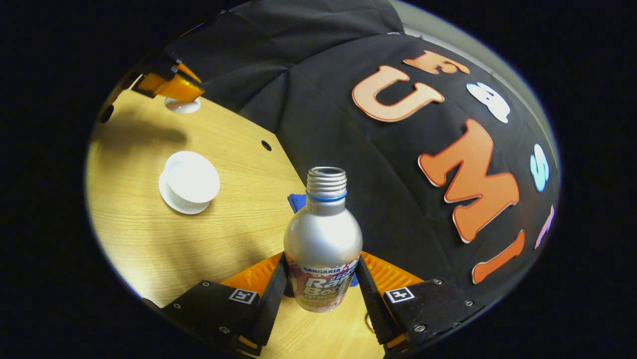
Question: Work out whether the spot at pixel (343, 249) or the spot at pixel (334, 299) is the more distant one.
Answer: The spot at pixel (334, 299).

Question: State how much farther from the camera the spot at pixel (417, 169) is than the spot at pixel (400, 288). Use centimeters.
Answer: About 28.4 cm.

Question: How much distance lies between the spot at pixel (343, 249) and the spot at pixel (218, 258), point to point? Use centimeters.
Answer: About 17.6 cm.

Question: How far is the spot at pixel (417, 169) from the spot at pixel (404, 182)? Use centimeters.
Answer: About 6.0 cm.

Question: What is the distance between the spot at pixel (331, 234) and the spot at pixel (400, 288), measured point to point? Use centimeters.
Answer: About 6.7 cm.

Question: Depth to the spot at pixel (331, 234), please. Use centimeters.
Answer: About 9.3 cm.

